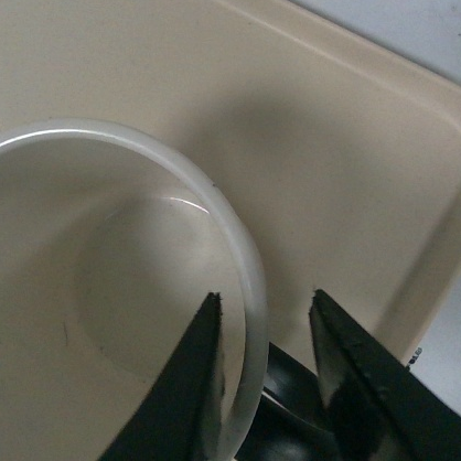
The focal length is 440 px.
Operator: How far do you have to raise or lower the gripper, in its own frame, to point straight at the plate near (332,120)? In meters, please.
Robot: 0.008 meters up
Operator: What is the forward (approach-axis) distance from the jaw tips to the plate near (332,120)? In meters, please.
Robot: 0.097 meters
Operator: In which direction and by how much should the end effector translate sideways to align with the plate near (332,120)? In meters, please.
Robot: 0.041 meters right
